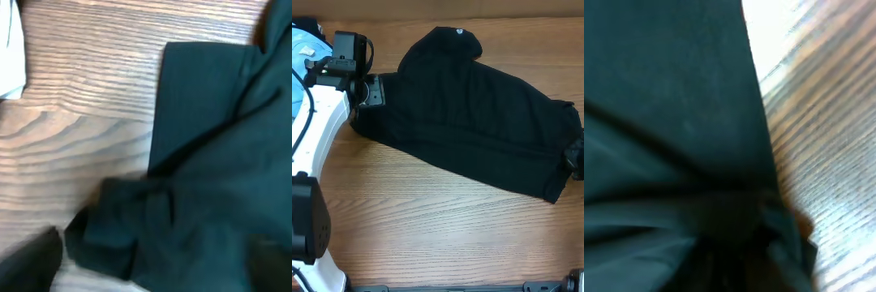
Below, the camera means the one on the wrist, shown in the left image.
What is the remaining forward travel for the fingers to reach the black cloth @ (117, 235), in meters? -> 0.081m
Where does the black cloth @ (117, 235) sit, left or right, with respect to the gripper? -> left
